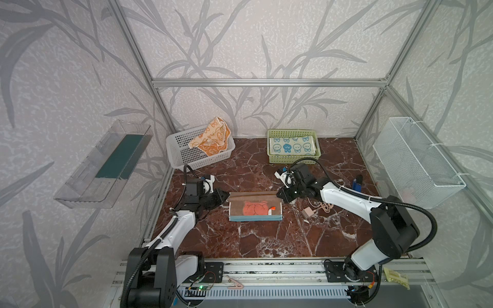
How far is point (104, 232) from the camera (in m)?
0.711
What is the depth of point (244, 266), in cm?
78.7
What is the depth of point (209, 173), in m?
1.073
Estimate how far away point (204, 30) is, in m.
0.809
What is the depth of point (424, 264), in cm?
78.4
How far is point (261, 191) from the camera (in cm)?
100.2
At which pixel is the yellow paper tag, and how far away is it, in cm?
(392, 276), 73.5 cm
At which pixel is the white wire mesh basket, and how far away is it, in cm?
(414, 176), 80.7 cm
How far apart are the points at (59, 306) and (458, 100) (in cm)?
141.3
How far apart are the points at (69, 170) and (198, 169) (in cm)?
55.8
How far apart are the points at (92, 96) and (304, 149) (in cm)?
97.5
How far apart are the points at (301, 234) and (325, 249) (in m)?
0.113
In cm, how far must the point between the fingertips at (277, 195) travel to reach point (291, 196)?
10.8
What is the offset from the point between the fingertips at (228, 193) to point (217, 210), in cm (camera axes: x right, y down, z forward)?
-6.2, 9.2, 5.1
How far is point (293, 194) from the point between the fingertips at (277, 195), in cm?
12.5
